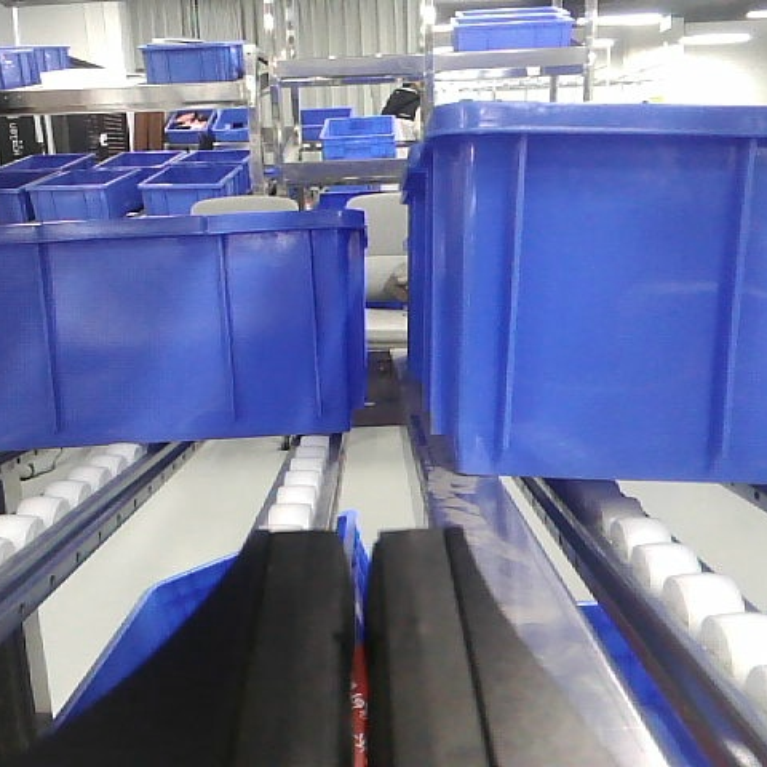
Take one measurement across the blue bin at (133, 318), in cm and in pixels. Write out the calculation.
Actual span: about 17.2 cm
Opposite edges: (128, 220), (140, 440)
Span in pixels = sqrt((140 - 128)^2 + (440 - 220)^2) = 220 px
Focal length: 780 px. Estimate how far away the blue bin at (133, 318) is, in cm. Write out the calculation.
Depth = focal length * actual span / span in pixels = 780 * 17.2 / 220 = 61.0 cm
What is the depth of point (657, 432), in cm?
39.3
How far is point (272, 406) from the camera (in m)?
0.608
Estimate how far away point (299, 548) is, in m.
0.099
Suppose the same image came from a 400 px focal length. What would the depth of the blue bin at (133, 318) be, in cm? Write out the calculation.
Depth = focal length * actual span / span in pixels = 400 * 17.2 / 220 = 31.3 cm
